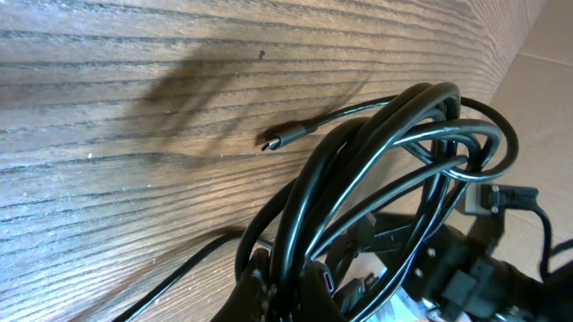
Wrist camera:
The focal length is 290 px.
**Say which is more distant from the camera: the spot at (123, 282) or the spot at (321, 292).**
The spot at (123, 282) is the farther one.

**The spot at (142, 43) closer than the spot at (544, 113)? Return a boolean.**
true

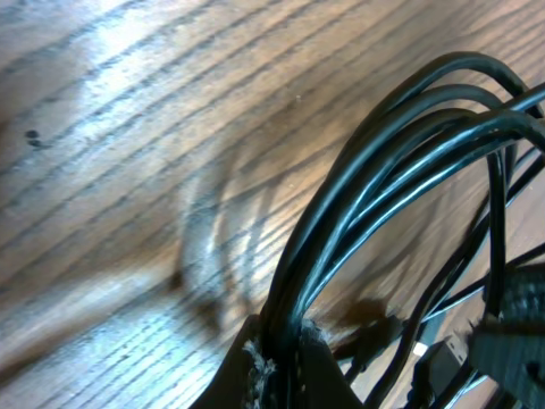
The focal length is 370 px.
**Say which is more distant from the camera: the spot at (193, 348) or the spot at (145, 28).**
The spot at (193, 348) is the farther one.

**The spot at (223, 101) closer than the spot at (0, 141)? Return a boolean.**
false

